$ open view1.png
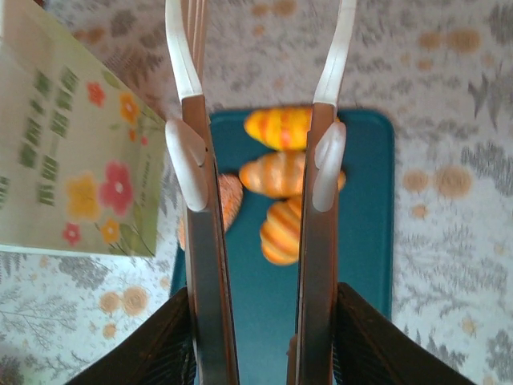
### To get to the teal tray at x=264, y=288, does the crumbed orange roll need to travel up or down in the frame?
down

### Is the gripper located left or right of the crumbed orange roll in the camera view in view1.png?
left

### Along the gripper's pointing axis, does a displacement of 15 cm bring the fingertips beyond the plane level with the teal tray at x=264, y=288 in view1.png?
no

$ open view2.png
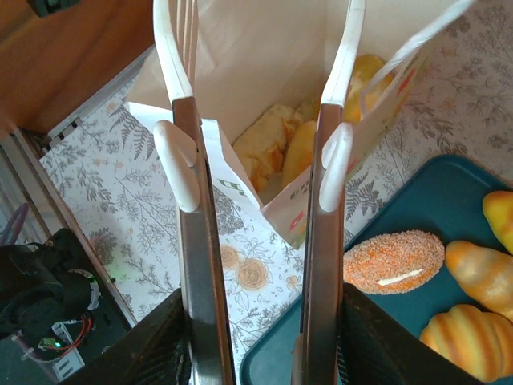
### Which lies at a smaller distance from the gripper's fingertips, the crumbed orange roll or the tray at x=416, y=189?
crumbed orange roll

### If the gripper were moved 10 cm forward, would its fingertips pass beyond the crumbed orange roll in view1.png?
no

